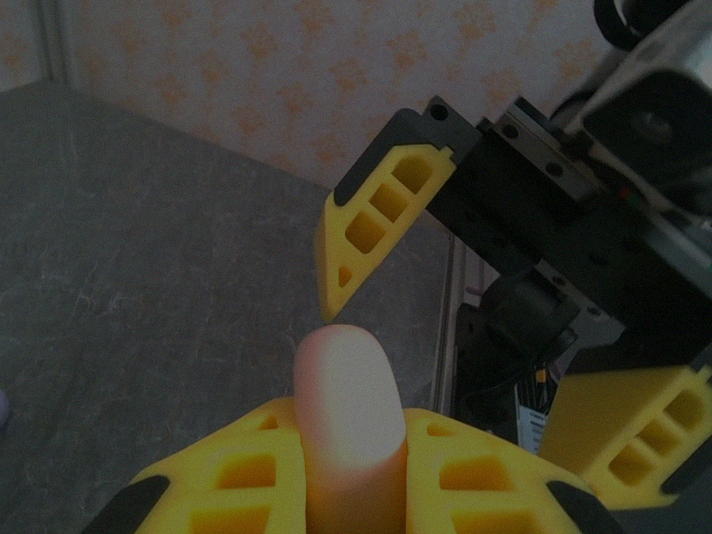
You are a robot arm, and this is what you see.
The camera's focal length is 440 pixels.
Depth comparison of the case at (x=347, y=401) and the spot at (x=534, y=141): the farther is the spot at (x=534, y=141).
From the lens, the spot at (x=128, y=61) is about 71 cm away.
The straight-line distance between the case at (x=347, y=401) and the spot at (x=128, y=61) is 82 cm.
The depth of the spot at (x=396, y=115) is 14 cm.
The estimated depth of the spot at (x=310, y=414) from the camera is 8 cm.
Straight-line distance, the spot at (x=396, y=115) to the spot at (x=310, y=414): 10 cm.
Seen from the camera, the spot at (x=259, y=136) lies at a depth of 74 cm.
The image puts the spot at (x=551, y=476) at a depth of 6 cm.
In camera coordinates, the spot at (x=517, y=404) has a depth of 48 cm.
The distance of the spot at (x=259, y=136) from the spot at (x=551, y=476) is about 74 cm.
